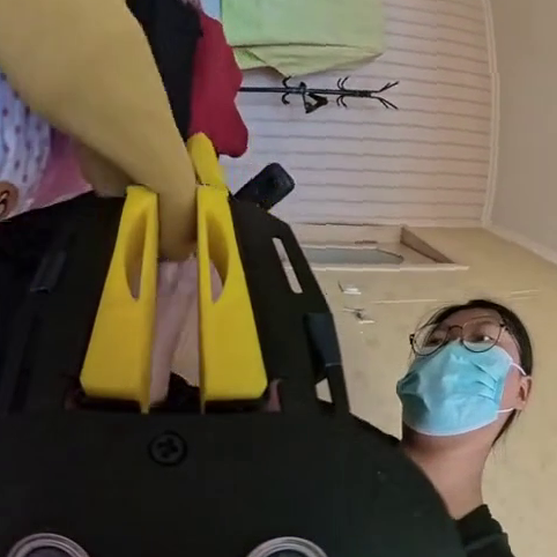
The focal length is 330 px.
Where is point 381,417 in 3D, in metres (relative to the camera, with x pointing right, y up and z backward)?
(0.310, -0.403, -0.920)

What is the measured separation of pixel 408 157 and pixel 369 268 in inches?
49.53

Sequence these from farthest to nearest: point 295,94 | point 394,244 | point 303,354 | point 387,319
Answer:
point 394,244 → point 295,94 → point 387,319 → point 303,354

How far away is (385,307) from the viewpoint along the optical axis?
5.052ft

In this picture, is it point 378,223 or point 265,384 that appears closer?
point 265,384

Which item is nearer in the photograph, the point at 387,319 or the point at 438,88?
the point at 387,319

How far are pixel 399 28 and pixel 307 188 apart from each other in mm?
1550

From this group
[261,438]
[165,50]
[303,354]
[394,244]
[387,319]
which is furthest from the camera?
[394,244]

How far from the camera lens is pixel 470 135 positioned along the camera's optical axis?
2.583 m

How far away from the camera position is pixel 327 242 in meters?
2.814

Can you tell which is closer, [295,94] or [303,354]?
[303,354]

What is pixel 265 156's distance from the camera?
8.036 feet

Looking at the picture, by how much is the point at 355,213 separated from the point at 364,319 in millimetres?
1561

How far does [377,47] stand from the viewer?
1.933 metres

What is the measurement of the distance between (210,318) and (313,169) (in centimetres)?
265.9

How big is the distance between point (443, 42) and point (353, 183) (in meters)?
1.480

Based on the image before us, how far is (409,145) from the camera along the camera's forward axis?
255.8 centimetres

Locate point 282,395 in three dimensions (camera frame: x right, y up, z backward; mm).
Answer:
(2, -26, -72)

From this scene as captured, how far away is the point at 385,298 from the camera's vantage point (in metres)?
1.634

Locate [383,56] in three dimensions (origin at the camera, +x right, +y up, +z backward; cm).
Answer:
(94.6, 165.8, -218.3)

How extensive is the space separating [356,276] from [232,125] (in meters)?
1.314

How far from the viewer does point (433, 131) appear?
2528mm

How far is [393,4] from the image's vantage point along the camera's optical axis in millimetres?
1992
